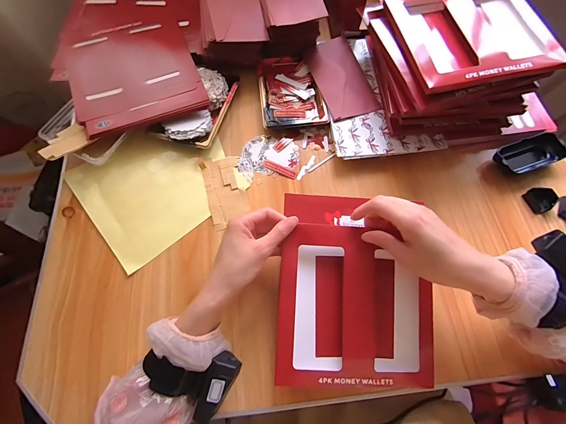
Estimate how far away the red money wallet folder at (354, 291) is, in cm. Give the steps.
Edge pixels: (354, 197), (354, 385)
True size ≈ 24.2 cm
Size in pixels = 385 - 197 = 188 px
Focal length ≈ 280 px
Distance from the camera = focal length * true size / size in pixels = 280 * 24.2 / 188 = 36.0 cm
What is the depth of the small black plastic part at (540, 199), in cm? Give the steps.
Edge pixels: (529, 207), (553, 189)
True size ≈ 4.7 cm
Size in pixels = sqrt((553 - 529)^2 + (207 - 189)^2) = 30 px
Distance from the camera = focal length * true size / size in pixels = 280 * 4.7 / 30 = 43.9 cm
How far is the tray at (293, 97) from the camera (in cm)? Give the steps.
Edge pixels: (290, 56), (290, 127)
True size ≈ 13.1 cm
Size in pixels = 127 - 56 = 71 px
Distance from the camera = focal length * true size / size in pixels = 280 * 13.1 / 71 = 51.7 cm
